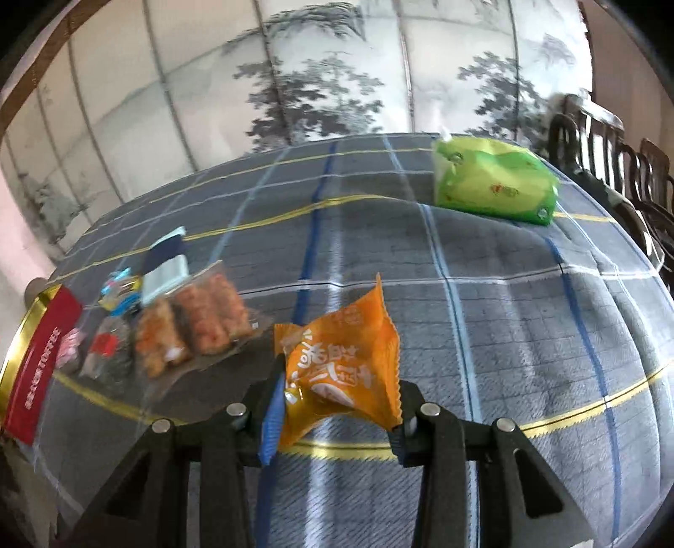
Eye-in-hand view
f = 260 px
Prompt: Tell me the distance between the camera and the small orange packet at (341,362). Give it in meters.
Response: Its depth is about 0.097 metres.

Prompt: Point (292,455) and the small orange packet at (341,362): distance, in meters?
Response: Straight line: 0.059 metres.

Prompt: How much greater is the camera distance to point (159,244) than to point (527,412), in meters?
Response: Around 0.164 metres deeper.

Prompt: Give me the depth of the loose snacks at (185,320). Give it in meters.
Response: Somewhere near 0.167 metres.

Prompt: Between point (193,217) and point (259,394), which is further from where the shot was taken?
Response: Point (193,217) is the more distant one.

